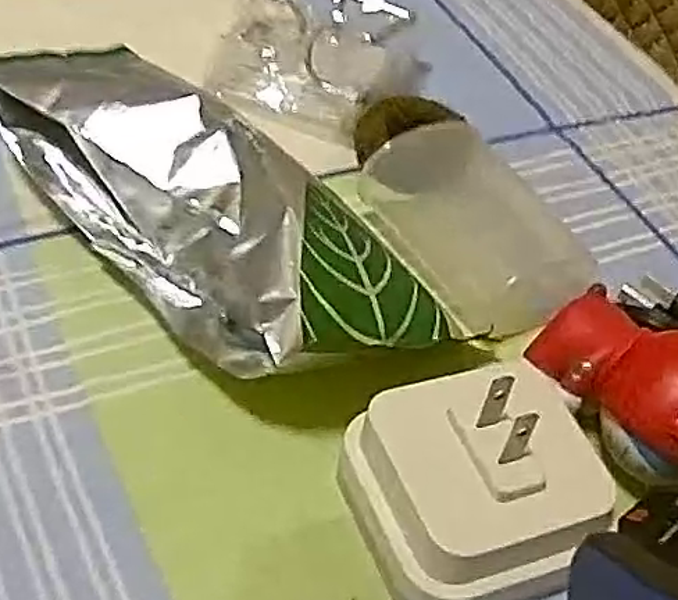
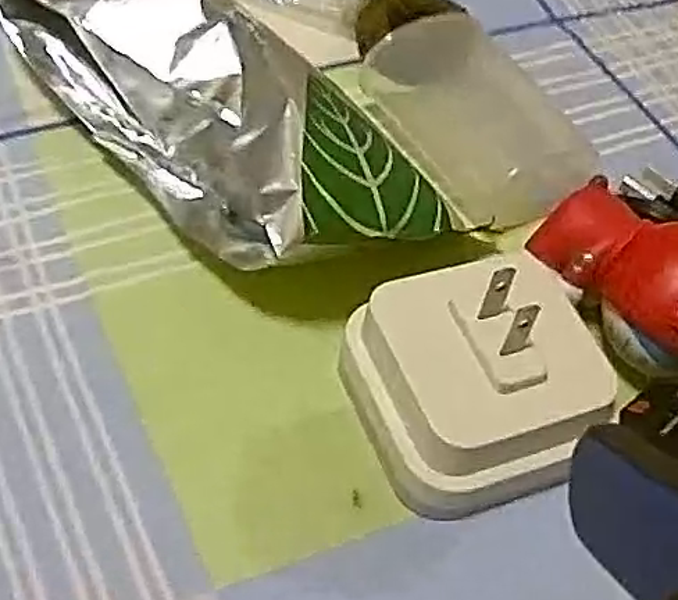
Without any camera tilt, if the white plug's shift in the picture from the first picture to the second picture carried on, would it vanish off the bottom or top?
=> top
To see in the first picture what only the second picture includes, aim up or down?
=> down
